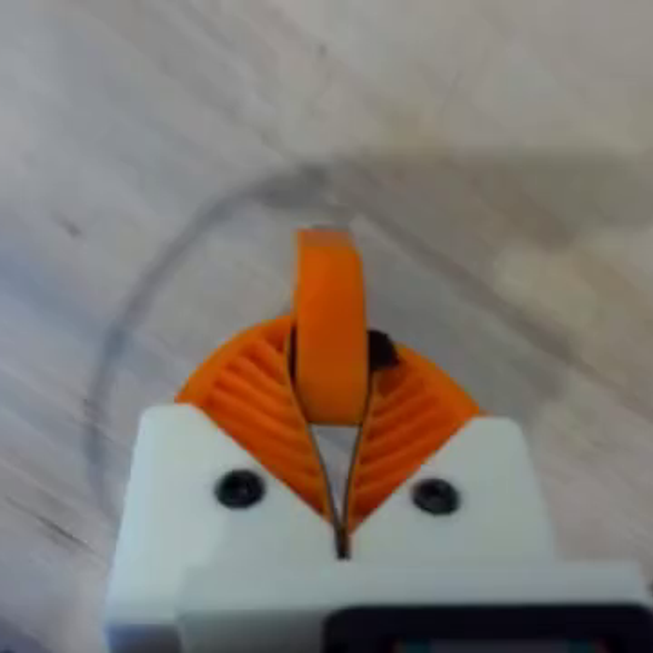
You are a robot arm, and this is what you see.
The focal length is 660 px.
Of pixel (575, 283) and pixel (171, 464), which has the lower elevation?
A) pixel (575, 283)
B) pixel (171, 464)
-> A
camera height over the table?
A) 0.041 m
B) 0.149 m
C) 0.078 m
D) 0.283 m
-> D
